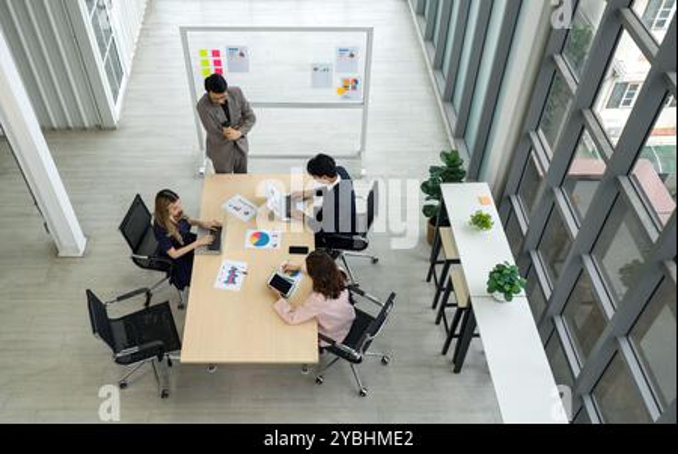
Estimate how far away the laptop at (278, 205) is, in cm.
536.3
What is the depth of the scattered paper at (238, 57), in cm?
618.4
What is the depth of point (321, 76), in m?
6.39
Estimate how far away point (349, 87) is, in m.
6.52
